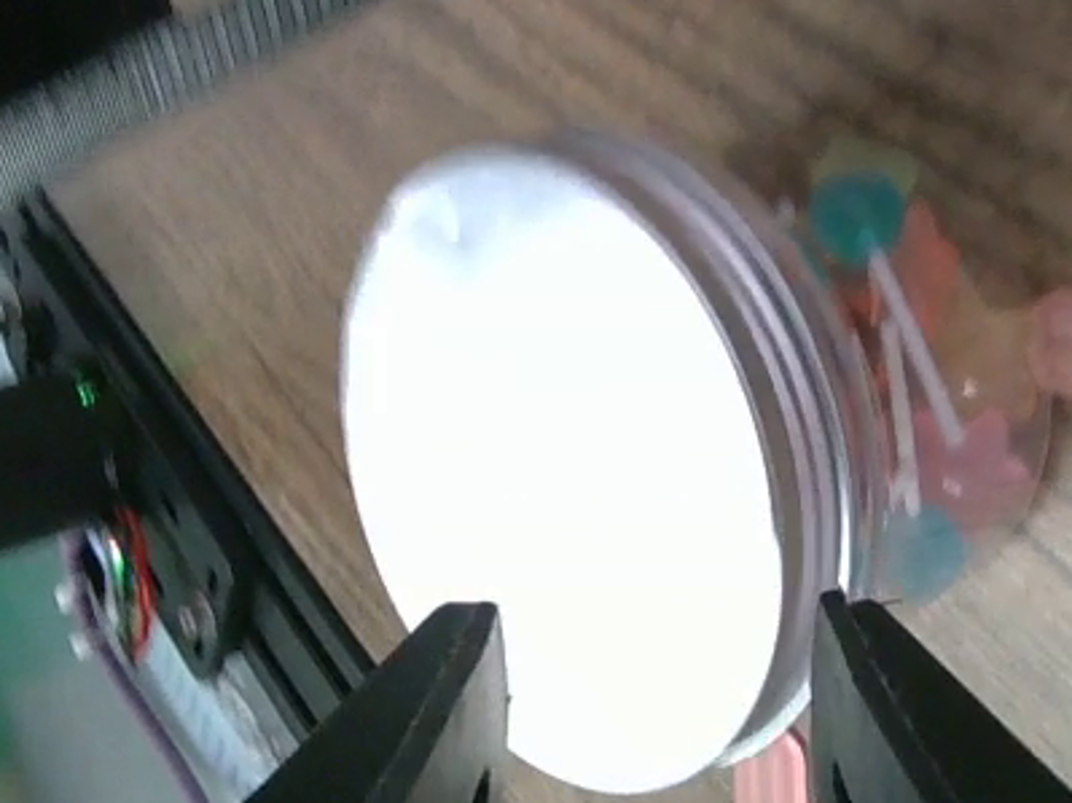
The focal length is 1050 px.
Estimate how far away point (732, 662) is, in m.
0.113
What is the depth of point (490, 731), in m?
0.090
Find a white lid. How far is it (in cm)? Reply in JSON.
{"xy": [557, 457], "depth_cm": 12.6}
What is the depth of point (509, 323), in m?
0.127
